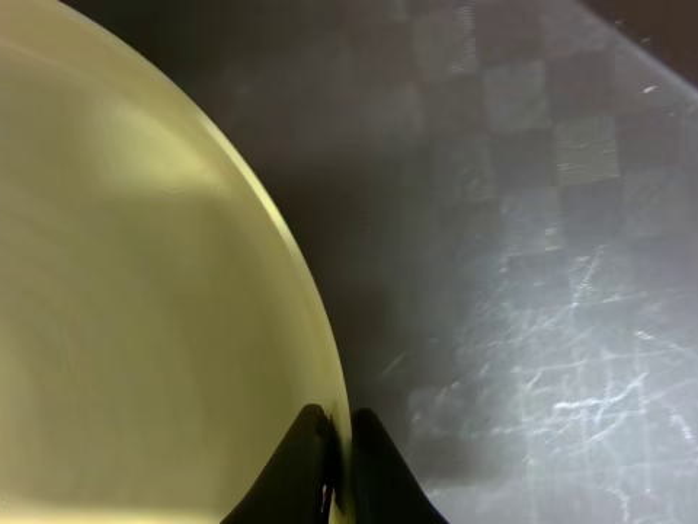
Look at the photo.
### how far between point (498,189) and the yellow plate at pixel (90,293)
Around 9.0 cm

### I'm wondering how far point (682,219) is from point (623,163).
Around 1.7 cm

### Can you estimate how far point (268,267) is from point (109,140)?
Around 4.2 cm

